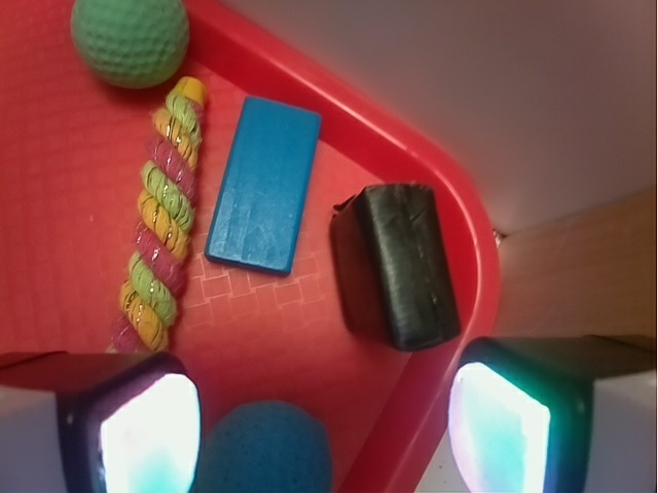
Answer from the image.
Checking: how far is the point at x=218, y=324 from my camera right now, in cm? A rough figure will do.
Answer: 12cm.
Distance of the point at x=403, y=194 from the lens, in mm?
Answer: Close to 91mm.
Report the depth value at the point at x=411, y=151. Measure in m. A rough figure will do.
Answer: Close to 0.13m.
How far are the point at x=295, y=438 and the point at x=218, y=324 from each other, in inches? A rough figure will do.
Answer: Looks like 2in.
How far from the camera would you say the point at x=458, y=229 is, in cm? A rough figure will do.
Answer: 13cm from the camera.
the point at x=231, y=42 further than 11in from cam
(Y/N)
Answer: N
